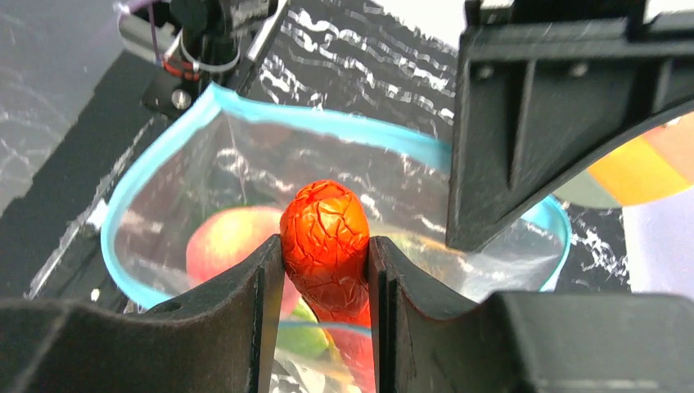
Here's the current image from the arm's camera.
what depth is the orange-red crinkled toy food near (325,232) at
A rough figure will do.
around 130 mm
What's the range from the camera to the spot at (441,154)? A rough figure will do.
around 158 mm
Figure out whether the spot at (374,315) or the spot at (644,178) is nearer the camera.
the spot at (374,315)
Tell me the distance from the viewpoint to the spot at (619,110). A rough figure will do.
around 121 mm
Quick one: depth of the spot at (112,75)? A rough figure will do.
around 372 mm
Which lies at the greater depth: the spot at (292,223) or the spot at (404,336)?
the spot at (292,223)
